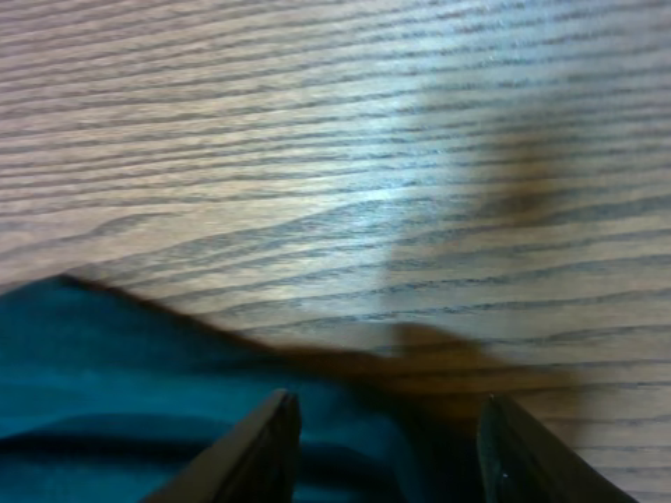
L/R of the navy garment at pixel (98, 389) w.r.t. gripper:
left
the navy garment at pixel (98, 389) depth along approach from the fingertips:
56 mm
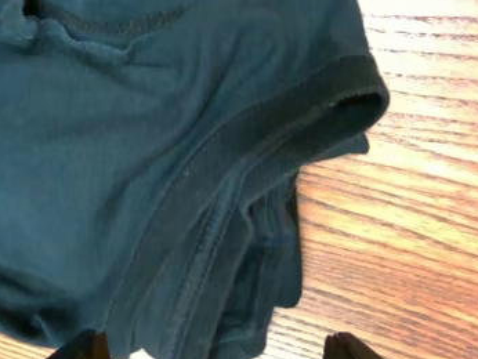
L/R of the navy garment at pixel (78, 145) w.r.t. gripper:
left
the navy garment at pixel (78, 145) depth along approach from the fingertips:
105 mm
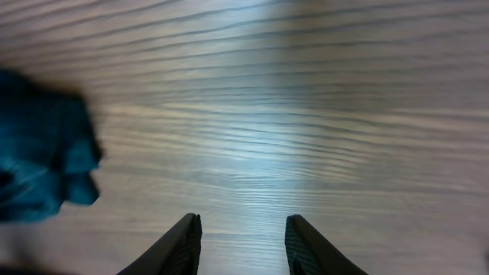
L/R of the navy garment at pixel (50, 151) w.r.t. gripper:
left
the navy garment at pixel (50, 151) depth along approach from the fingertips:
91 mm
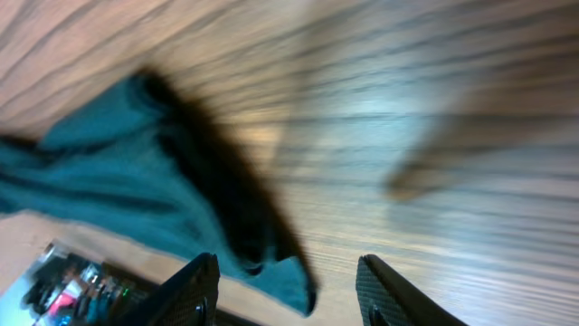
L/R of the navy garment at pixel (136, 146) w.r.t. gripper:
left
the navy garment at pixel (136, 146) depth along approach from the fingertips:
41 mm
